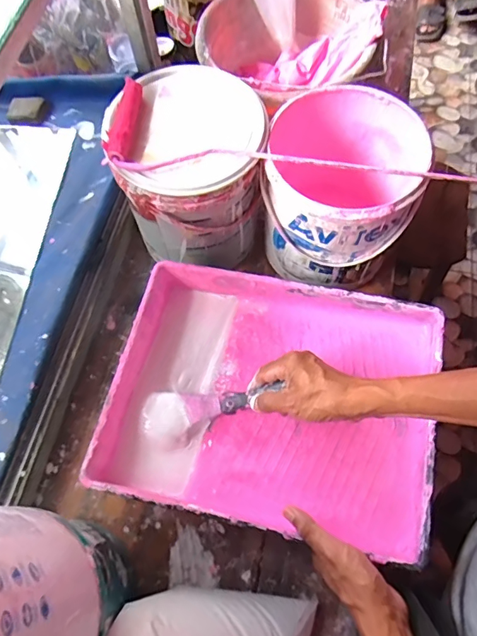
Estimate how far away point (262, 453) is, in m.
0.488
